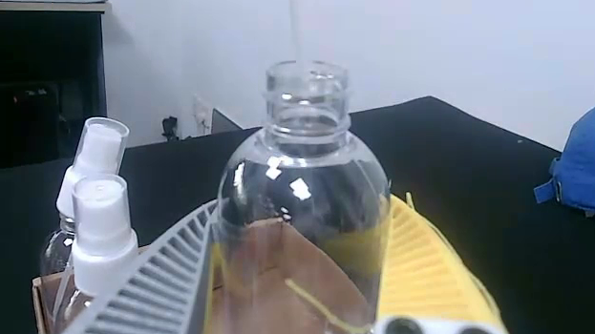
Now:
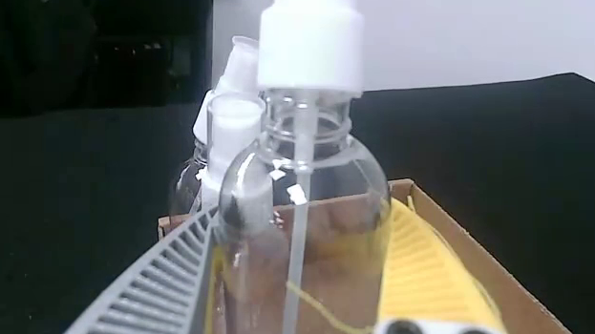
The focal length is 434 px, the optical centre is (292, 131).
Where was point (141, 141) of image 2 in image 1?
[21, 201]
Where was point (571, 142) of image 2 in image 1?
[429, 158]
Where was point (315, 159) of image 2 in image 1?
moved
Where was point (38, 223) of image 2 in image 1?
out of view
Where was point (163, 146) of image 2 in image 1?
[45, 204]
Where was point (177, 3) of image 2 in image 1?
[61, 46]
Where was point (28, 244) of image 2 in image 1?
out of view
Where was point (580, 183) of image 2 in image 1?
[435, 193]
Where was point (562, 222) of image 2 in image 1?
hidden
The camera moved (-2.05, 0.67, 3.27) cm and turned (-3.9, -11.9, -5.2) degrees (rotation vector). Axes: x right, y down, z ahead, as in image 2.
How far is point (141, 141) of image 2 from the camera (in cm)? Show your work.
Match in image 1: (21, 201)
Lens distortion: small
Corrected for the turn = (21, 201) rotated by (3.9, 11.9, 5.2) degrees = (131, 147)
Disparity in x = 131 - 141 = -10 px
Pixels from centre = 131 - 292 = -161 px
Depth = (focal length * move right - pixels from centre * move ahead) / disparity = (434 * (-2.05) - (-161) * 3.27) / (-10) = (-889.7 - (-526.47)) / (-10) = -363.23 / (-10) = 36.3 cm
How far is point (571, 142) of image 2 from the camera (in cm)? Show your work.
Match in image 1: (429, 158)
Lens distortion: small
Corrected for the turn = (429, 158) rotated by (3.9, 11.9, 5.2) degrees = (534, 147)
Disparity in x = 534 - 571 = -37 px
Pixels from centre = 534 - 292 = 242 px
Depth = (focal length * move right - pixels from centre * move ahead) / disparity = (434 * (-2.05) - 242 * 3.27) / (-37) = (-889.7 - 791.34) / (-37) = -1681.04 / (-37) = 45.4 cm
